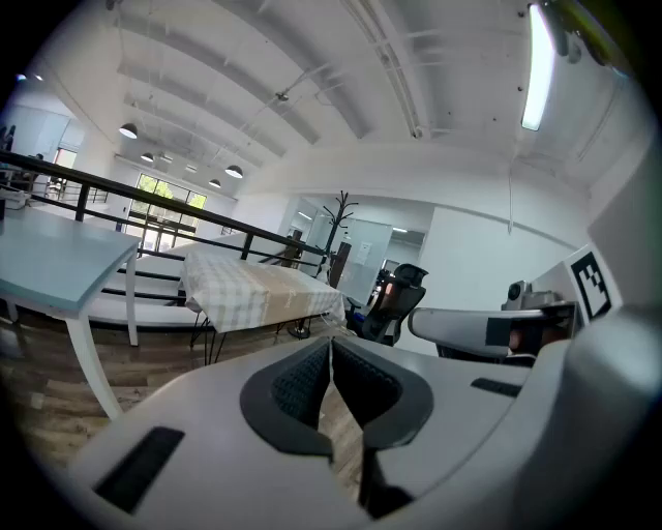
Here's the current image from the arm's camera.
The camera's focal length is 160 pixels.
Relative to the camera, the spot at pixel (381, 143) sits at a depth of 99.3 in.
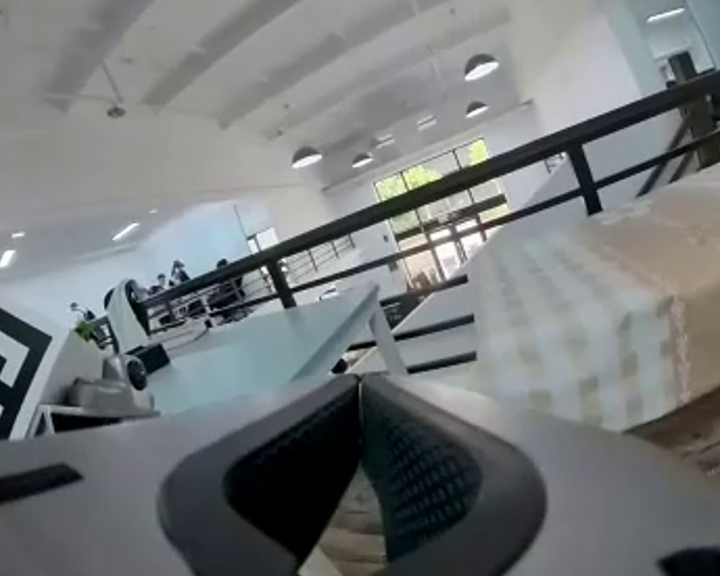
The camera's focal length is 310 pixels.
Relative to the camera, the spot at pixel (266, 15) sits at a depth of 108.1 in.
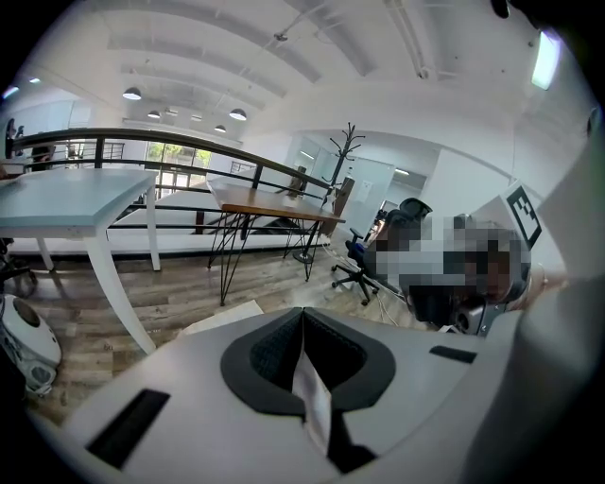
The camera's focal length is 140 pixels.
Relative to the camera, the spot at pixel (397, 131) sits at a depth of 63.9 in.
